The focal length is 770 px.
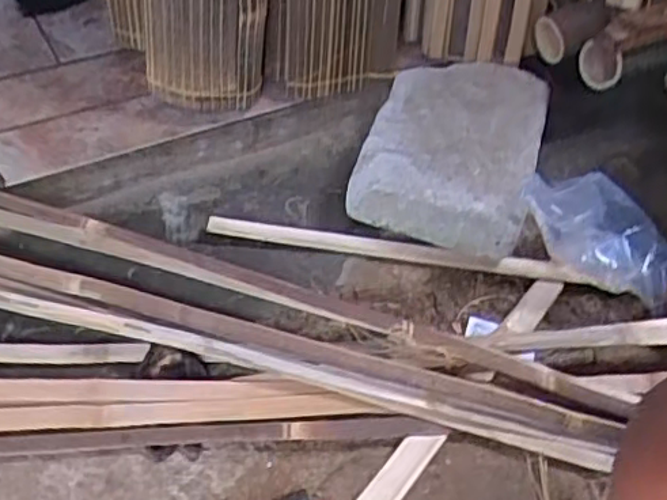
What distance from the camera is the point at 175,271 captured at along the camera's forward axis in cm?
78.3

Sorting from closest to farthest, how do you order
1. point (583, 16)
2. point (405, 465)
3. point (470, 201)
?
point (405, 465) < point (470, 201) < point (583, 16)

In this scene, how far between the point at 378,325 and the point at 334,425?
108 millimetres

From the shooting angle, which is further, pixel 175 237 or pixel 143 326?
pixel 175 237

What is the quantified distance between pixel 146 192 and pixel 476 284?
40.8 centimetres

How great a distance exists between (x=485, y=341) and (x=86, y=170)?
19.30 inches

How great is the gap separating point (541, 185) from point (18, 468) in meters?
0.58

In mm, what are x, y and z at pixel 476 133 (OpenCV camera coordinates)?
(171, -139, 926)

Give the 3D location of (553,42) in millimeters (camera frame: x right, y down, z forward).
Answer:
(301, -284, 1064)

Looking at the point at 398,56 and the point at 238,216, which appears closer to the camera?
the point at 238,216

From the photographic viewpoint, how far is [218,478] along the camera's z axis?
0.68 meters

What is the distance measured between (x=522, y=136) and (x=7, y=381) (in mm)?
634

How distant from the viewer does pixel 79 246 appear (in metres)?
0.80

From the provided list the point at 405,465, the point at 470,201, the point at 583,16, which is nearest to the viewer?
the point at 405,465

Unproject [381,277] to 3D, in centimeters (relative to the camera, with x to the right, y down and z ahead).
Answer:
(5.3, 3.1, 86.7)

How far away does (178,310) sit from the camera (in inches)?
28.73

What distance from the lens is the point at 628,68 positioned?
0.98 meters

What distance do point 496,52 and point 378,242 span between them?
345 millimetres

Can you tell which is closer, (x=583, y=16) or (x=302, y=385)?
(x=302, y=385)

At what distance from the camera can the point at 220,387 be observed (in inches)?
28.77

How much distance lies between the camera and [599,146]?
1085 millimetres

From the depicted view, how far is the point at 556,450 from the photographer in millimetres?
722

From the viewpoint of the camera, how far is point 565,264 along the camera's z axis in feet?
2.86
